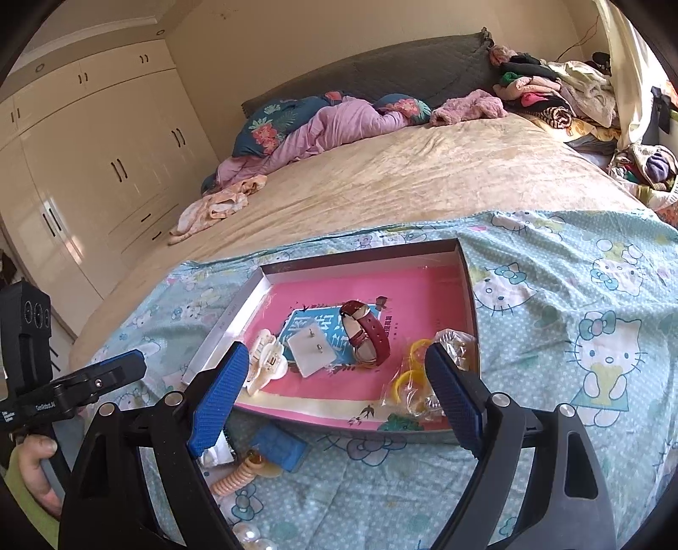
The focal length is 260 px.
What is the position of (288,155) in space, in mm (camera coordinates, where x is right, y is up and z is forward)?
(-280, 708, 1373)

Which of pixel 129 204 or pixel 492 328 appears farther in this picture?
pixel 129 204

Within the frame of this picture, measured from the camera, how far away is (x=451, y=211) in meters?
0.419

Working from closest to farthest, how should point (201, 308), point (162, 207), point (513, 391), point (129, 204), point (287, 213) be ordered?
point (513, 391), point (201, 308), point (287, 213), point (129, 204), point (162, 207)

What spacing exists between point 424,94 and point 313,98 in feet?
2.534

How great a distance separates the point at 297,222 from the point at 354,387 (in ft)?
1.489

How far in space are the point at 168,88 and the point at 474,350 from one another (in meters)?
3.312

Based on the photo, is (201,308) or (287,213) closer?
(201,308)

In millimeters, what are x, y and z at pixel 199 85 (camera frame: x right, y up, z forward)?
(-1503, 2112, 1956)

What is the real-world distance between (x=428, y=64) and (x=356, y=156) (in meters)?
1.163

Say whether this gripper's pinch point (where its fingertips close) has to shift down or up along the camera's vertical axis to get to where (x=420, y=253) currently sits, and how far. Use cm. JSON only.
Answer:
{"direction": "up", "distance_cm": 6.7}

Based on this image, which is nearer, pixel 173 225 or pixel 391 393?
pixel 391 393

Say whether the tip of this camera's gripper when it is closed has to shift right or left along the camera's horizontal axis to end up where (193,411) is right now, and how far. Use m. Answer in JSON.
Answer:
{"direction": "left", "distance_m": 0.049}

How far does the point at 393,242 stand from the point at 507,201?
23.6 cm

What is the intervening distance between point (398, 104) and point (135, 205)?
2212 mm

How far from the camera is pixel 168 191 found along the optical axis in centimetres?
203.4

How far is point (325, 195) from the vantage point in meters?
0.696

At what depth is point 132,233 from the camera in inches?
67.73

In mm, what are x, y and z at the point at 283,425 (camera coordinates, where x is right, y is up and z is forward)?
(-46, -126, 194)

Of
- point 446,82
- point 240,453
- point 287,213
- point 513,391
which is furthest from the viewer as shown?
point 446,82

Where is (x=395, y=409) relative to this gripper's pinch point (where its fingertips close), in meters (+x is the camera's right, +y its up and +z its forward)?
(0.048, -0.073, 0.063)

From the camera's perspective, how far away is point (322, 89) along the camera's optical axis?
1.618 meters

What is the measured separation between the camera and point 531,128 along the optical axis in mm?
680

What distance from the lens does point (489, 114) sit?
0.933m

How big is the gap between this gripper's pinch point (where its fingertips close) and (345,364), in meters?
0.130

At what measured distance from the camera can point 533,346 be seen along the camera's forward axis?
0.180m

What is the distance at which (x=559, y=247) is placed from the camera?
24.4 cm
